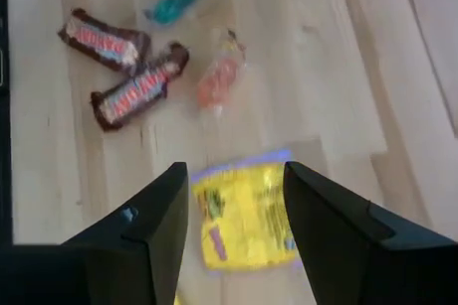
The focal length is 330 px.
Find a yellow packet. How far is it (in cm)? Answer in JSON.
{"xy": [244, 211], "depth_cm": 23.4}
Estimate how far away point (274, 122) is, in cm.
25.0
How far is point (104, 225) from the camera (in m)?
0.06
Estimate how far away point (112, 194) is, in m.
0.27
